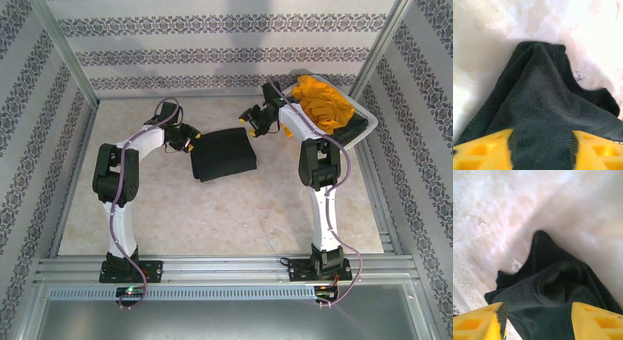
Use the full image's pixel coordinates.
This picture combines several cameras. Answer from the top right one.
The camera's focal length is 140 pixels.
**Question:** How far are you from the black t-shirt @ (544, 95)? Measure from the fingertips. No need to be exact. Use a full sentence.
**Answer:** Distance from the claw tips to the black t-shirt @ (544, 95) is estimated at 4 cm.

